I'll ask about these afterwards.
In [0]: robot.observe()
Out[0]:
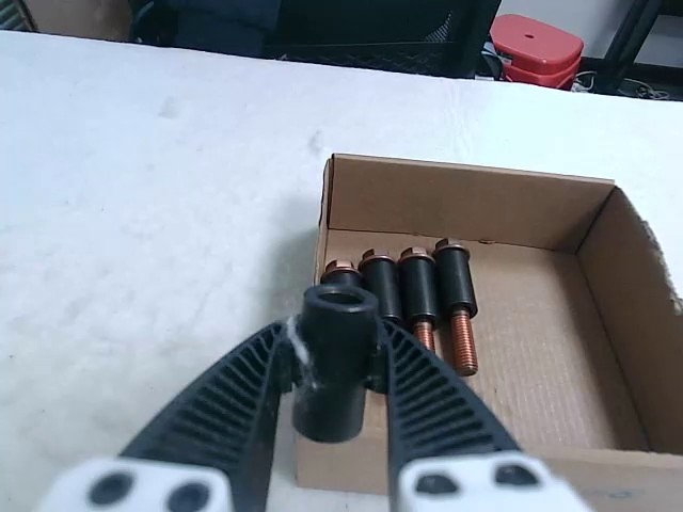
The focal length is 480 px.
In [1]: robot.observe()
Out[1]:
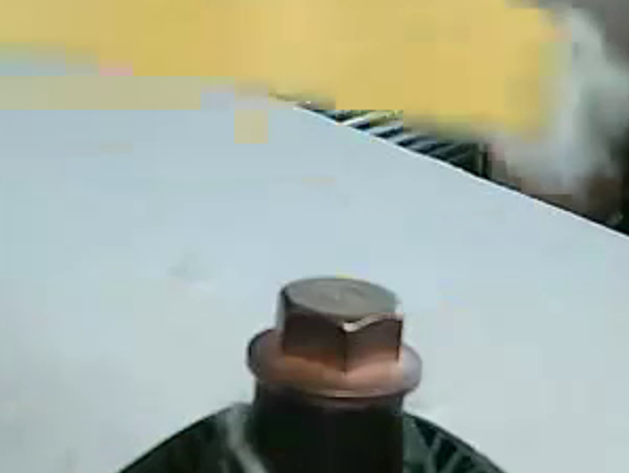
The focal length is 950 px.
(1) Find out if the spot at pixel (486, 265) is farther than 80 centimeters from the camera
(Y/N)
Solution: N
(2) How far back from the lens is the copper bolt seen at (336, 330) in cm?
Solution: Depth: 12.3 centimeters.
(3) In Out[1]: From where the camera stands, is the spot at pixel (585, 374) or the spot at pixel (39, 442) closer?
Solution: Pretty sure it's the spot at pixel (39, 442).
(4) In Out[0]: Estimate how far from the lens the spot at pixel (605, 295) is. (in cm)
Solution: Roughly 24.5 centimeters from the viewpoint.
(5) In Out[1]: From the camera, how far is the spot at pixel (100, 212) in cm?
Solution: Estimated at 47.6 centimeters.
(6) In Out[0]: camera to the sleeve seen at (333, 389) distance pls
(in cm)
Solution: The depth is 12.4 centimeters.
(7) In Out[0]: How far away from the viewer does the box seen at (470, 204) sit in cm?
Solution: 25.7 centimeters, roughly.
